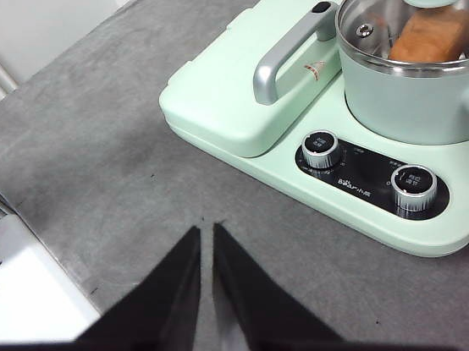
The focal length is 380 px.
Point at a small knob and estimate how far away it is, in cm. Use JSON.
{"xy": [321, 148], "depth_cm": 35.4}
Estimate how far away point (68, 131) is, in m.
0.646
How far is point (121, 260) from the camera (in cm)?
43.9
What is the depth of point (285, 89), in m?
0.395
